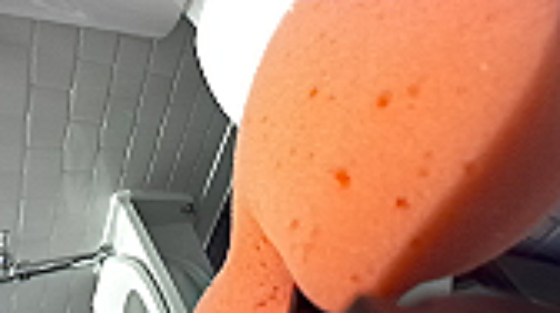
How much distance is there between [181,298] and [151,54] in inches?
24.66

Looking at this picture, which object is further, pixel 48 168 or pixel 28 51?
pixel 48 168

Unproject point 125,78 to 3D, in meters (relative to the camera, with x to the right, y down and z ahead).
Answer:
(-0.373, -0.205, 0.735)

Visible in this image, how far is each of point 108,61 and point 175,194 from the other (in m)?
0.496

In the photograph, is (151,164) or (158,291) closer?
(158,291)

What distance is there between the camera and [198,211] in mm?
1163

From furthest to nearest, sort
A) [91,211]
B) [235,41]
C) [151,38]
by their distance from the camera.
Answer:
[91,211]
[151,38]
[235,41]

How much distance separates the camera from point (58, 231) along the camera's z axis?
0.851m

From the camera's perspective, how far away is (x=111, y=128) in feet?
2.571

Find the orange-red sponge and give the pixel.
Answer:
(391, 151)

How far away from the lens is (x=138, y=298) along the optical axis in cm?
78.8

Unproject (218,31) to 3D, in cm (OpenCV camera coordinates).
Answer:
(-7.6, -18.2, 41.3)

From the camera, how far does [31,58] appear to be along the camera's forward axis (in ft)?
1.990

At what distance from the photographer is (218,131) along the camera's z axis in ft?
3.304

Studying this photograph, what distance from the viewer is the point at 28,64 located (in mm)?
608

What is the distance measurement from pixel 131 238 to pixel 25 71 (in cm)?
47.3

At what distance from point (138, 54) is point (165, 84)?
4.14 inches

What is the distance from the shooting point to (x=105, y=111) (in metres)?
0.750
